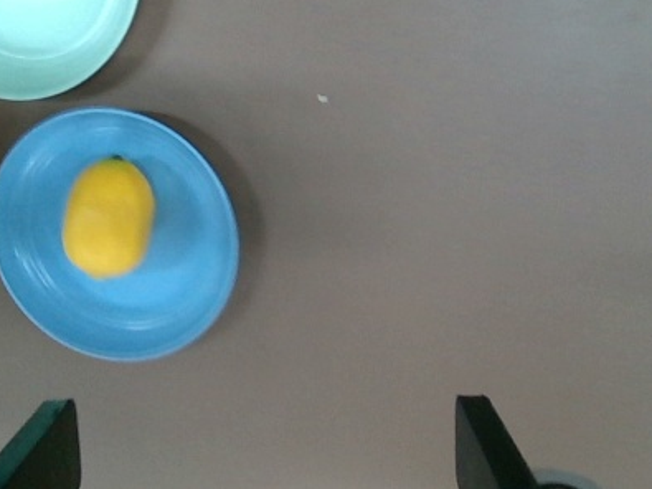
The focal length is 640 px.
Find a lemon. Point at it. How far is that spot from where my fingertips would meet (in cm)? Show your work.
Where the fingertips would meet: pixel (267, 408), depth: about 16.4 cm
Lemon: pixel (109, 215), depth: about 43.7 cm
Forward = object depth - fingertip depth = 43.7 - 16.4 = 27.3 cm
Right of the fingertips: about -12.6 cm
Down from the fingertips: about -3.3 cm
Straight-line distance = sqrt(forward^2 + right^2 + down^2) = sqrt(27.3^2 + (-12.6)^2 + (-3.3)^2) = 30.2 cm
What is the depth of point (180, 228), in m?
0.487
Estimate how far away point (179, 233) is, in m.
0.488
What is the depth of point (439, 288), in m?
0.477
